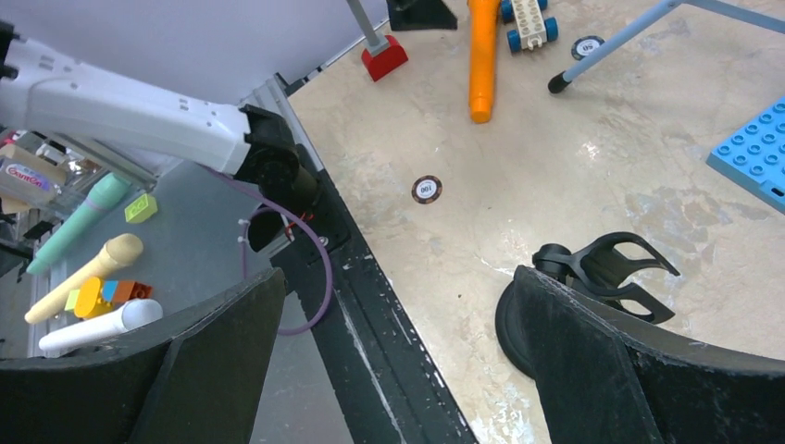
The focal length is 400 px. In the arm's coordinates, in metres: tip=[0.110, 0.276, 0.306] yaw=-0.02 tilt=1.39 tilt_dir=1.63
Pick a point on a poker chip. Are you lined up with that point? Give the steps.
Poker chip: at (426, 189)
Where the gripper would land if lowered straight down: (513, 405)
Error right in the image ≈ -0.068 m
Error up in the image ≈ 0.255 m
Image right, in the arm's axes = (cos(yaw), sin(yaw)) = (cos(-0.02), sin(-0.02)) = (1.000, -0.020)
Image up, in the arm's axes = (-sin(yaw), cos(yaw)) = (0.020, 1.000)
Move = error right · image right + error up · image up = -0.068 · (1.000, -0.020) + 0.255 · (0.020, 1.000) = (-0.063, 0.256) m
Target = tip + move = (0.110, 0.276) + (-0.063, 0.256) = (0.047, 0.532) m
Length of the move = √((-0.063)² + 0.256²) = 0.264 m
Lined up (within 0.02 m)? 0.264 ≥ 0.02, so no
